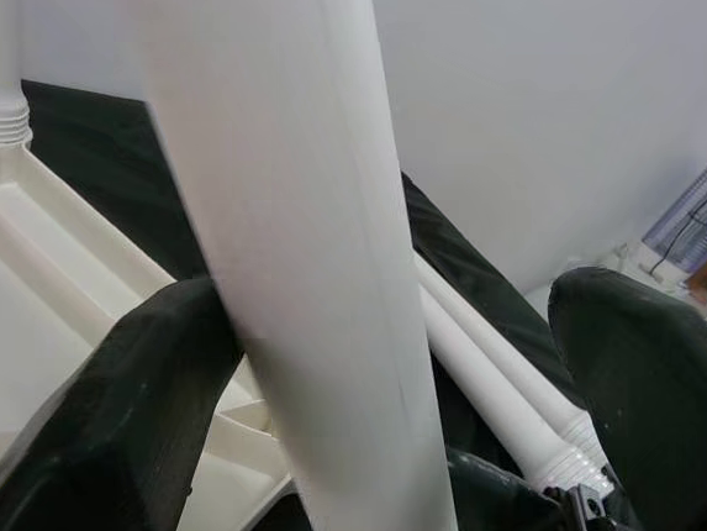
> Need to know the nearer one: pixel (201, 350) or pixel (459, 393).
pixel (201, 350)
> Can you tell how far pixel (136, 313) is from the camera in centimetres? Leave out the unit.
7.6
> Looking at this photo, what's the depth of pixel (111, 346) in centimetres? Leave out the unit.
6.8
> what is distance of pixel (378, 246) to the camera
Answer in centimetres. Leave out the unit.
7.6
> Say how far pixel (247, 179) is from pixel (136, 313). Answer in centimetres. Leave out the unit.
2.8
